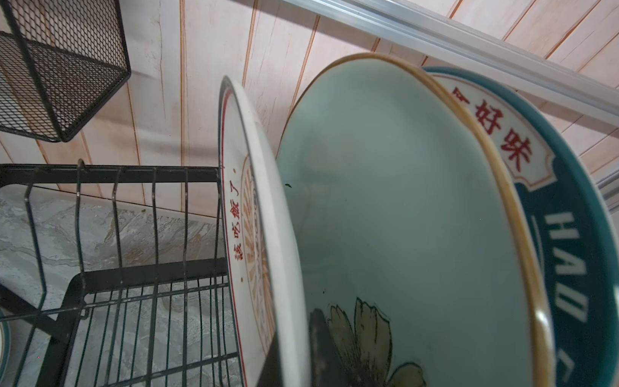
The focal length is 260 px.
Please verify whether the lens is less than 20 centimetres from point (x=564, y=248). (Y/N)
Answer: Y
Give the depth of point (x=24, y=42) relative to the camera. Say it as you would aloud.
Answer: thirteen centimetres
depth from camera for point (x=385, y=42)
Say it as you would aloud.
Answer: twenty-nine centimetres
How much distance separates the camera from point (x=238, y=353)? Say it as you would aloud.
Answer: seven centimetres
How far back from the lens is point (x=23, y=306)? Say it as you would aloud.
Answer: twenty centimetres
